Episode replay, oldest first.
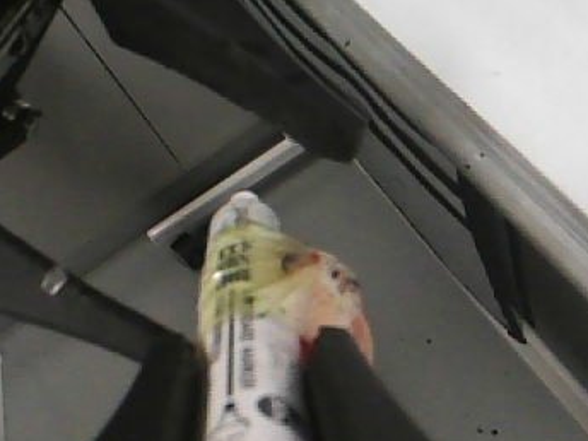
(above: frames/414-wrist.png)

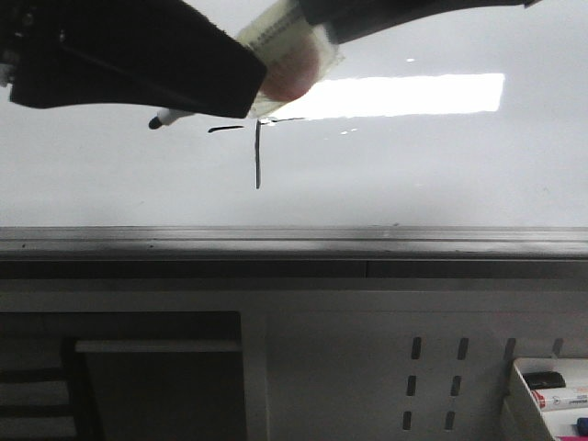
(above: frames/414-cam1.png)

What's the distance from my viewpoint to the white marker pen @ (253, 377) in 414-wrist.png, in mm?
102 millimeters
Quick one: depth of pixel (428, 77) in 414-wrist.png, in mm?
318 millimeters
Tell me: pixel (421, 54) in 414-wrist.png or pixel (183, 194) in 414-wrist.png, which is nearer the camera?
Pixel (421, 54) in 414-wrist.png
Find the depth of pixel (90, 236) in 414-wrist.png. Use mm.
1438 millimeters
